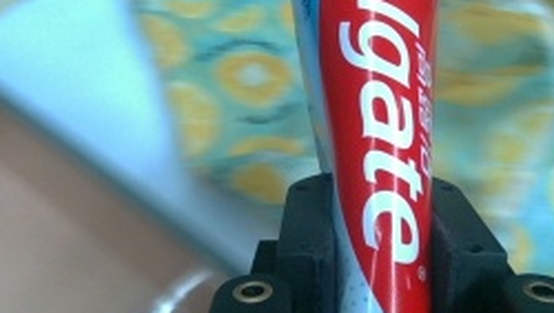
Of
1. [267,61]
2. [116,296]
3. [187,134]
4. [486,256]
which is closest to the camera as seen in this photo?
[486,256]

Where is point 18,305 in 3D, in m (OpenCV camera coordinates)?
(-0.114, 0.066, 0.222)

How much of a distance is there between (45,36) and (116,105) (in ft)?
0.24

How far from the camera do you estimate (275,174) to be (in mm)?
259

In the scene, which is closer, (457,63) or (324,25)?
(324,25)

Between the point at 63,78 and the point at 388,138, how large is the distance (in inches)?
10.36

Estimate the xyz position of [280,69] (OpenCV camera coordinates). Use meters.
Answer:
(0.003, -0.052, 0.296)

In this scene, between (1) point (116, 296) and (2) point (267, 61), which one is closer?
(1) point (116, 296)

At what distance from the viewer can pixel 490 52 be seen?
11.23 inches

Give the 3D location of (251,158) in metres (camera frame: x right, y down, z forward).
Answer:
(-0.013, 0.001, 0.263)

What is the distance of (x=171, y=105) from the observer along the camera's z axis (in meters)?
0.27

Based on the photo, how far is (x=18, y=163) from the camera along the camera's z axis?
0.25m

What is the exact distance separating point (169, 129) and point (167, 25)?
0.07 metres

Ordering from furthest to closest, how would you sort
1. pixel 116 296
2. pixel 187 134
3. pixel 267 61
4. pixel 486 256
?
pixel 267 61 > pixel 187 134 > pixel 116 296 > pixel 486 256

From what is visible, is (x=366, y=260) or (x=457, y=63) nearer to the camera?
(x=366, y=260)

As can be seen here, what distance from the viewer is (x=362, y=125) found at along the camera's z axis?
0.08m

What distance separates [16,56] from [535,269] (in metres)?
0.32

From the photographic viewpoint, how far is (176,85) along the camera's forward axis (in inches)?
10.91

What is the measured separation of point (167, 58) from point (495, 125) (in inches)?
7.67

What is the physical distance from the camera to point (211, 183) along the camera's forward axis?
25.9cm

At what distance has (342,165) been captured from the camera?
8.4 centimetres

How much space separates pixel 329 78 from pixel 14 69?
270 mm

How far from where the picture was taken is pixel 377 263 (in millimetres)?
77
